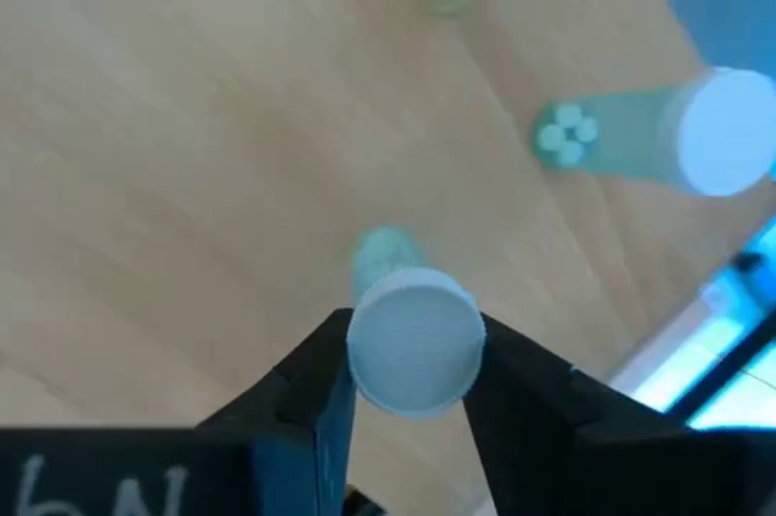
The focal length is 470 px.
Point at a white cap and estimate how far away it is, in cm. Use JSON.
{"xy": [416, 333], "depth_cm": 8.5}
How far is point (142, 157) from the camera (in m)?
0.132
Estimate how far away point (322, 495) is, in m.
0.072
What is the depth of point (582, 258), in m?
0.171
